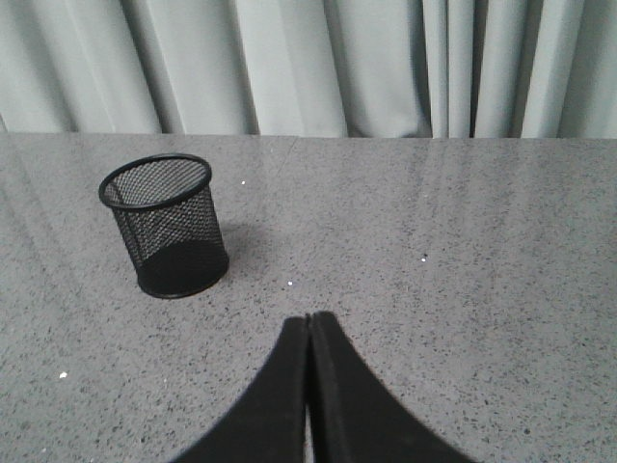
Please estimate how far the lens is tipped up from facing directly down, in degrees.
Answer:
55°.
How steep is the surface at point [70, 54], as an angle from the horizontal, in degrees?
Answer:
88°.
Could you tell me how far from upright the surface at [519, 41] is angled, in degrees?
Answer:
1°.
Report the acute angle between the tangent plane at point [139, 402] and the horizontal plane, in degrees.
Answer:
0°.
